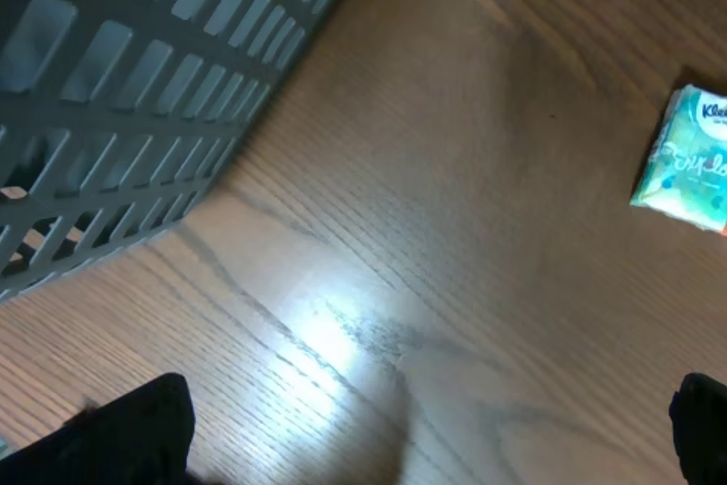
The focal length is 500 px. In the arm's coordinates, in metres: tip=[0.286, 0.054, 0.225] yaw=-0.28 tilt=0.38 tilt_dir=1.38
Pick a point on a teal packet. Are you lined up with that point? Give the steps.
Teal packet: at (715, 129)
Going straight down, the gripper lands at: (439, 252)
Error right in the picture ~ 0.157 m
Error up in the picture ~ 0.077 m
Picture right, in the arm's axes = (cos(yaw), sin(yaw)) = (cos(-0.28), sin(-0.28)) = (0.961, -0.276)
Picture up, in the arm's axes = (-sin(yaw), cos(yaw)) = (0.276, 0.961)
Move = error right * picture right + error up * picture up = 0.157 * (0.961, -0.276) + 0.077 * (0.276, 0.961) = (0.172, 0.031) m
Goal = tip + move = (0.286, 0.054) + (0.172, 0.031) = (0.458, 0.085) m
Length of the move = sqrt(0.172**2 + 0.031**2) = 0.175 m
Lined up (within 0.02 m)? 0.175 >= 0.02, so no
